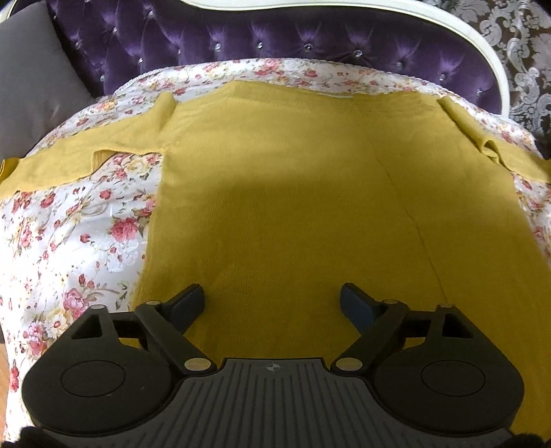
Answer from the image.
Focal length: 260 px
<question>Going by depth from the camera, is the spot at pixel column 476, row 226 the nearer one relative to the purple tufted headboard near column 276, row 34?</question>
<answer>Yes.</answer>
<question>From where this photo was taken, how far away is the floral bedspread near column 79, row 234 in inches? Roughly is fine. Reply in plain English.</question>
<answer>Its depth is about 6 inches.</answer>
<question>Is the spot at pixel column 153, row 272 further away from the camera than the spot at pixel column 445, row 108?</question>
<answer>No.</answer>
<question>depth check: the spot at pixel column 208, row 237 vs the spot at pixel column 163, row 69, which is farther
Reply in plain English.</question>
<answer>The spot at pixel column 163, row 69 is the farther one.</answer>
<question>Need depth of the spot at pixel column 116, row 297 from the camera. In inches, please. Roughly is fine. Reply in plain English.</question>
<answer>Its depth is about 6 inches.</answer>
<question>From the camera, how far is the spot at pixel column 59, row 258 in inches? Roughly is fine. Reply in plain English.</question>
<answer>Close to 6 inches.</answer>
<question>So how far is the floral bedspread near column 79, row 234 from the spot at pixel column 476, row 226 in inches? Roughly is fine. Reply in plain English.</question>
<answer>I get 13 inches.</answer>
<question>what's the real distance the spot at pixel column 163, row 69 to the spot at pixel column 153, row 272
In inches, please. Roughly is fine. Reply in plain English.</question>
<answer>It comes to 19 inches.</answer>
